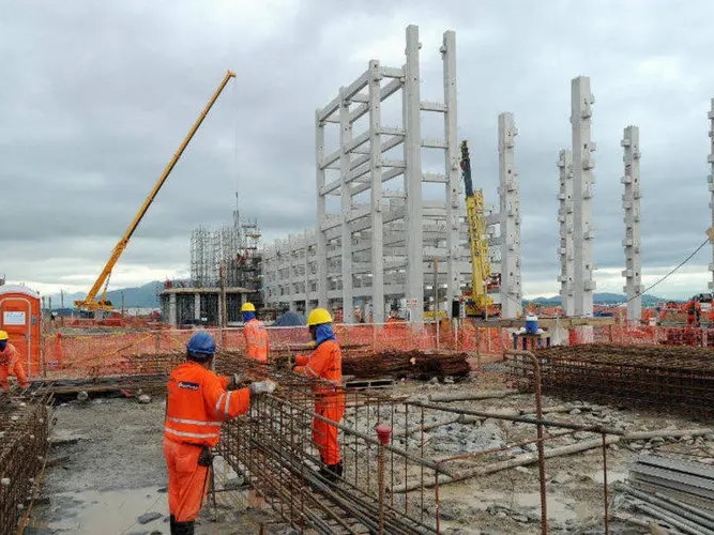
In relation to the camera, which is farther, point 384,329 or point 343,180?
point 343,180

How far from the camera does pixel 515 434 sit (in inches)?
406

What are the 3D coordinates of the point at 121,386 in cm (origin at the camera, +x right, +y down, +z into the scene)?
(-564, 286, 1426)

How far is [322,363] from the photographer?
7205 mm

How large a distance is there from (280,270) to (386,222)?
2301 centimetres

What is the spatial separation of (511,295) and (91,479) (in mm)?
24809

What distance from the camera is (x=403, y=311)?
35170mm

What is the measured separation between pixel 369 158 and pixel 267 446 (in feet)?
88.1

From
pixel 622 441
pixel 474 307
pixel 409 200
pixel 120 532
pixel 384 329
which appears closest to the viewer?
pixel 120 532

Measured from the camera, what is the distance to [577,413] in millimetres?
12132

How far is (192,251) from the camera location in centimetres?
7942

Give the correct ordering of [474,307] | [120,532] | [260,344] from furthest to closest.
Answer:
[474,307]
[260,344]
[120,532]

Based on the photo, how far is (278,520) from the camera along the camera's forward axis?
5.80 meters

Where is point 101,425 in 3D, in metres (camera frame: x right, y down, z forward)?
(-5.11, 3.15, 11.88)

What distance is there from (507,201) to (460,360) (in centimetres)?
1623

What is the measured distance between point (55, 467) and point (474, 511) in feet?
20.5

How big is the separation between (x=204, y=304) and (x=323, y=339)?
166 ft

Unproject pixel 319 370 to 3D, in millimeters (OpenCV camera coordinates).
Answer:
(-453, 1247, 7224)

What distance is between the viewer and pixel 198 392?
198 inches

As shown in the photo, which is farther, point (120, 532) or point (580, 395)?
point (580, 395)

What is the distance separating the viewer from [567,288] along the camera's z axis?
99.4 ft

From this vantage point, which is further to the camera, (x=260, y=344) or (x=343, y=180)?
(x=343, y=180)

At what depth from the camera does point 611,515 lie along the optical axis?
603cm
